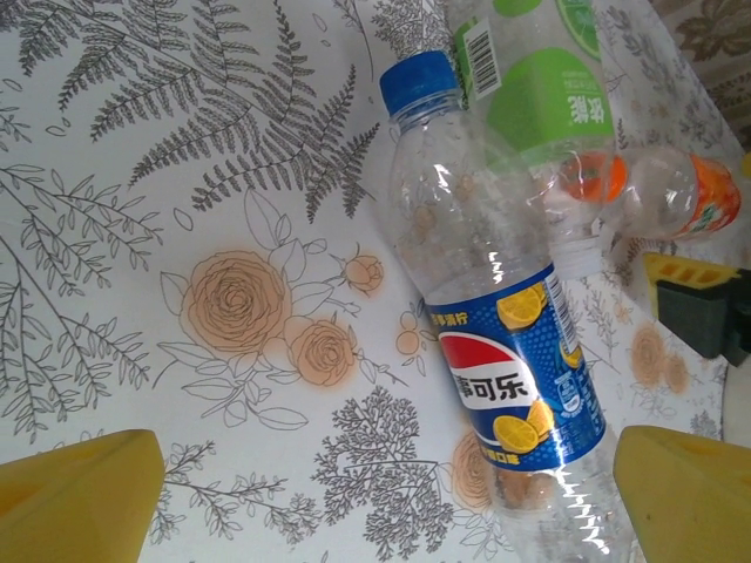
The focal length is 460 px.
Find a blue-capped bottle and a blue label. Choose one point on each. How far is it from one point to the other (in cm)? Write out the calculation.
Blue-capped bottle: at (462, 216), depth ≈ 17.8 cm
Blue label: at (512, 351), depth ≈ 17.6 cm
Offset in the image plane ≈ 5.5 cm
Depth offset = 17.8 − 17.6 = 0.2 cm
Distance = √(offset in the image plane² + depth offset²) = √(5.5² + 0.2²) = 5.5 cm
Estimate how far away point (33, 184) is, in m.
0.142
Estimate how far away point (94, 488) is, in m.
0.074
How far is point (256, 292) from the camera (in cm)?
17.7
